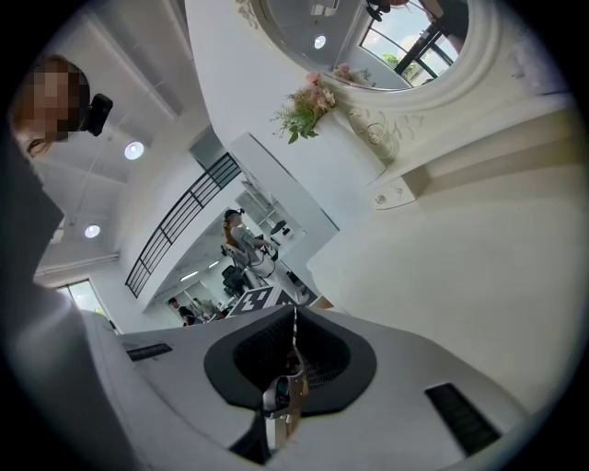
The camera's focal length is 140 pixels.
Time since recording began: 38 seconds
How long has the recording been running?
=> 38 seconds
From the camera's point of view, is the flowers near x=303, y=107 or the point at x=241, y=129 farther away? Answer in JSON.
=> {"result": "point at x=241, y=129"}
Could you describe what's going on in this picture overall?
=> This is a tilted fisheye view of a bright, white interior with a high ceiling, round lights and an upper level behind a dark railing. A pale tabletop and an ornate white mirror frame are on the right, while a person with a blurred face is at the upper left. More people and equipment can be seen in the background, and part of the gripper fills the bottom.
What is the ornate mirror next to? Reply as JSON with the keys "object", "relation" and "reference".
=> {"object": "ornate mirror", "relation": "next to", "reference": "pink flowers with green leaves"}
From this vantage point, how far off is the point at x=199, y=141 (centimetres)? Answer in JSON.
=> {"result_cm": 326.3}
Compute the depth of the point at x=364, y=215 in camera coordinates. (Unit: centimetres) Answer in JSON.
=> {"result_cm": 46.2}
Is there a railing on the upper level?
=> Yes, there is a dark railing up there.
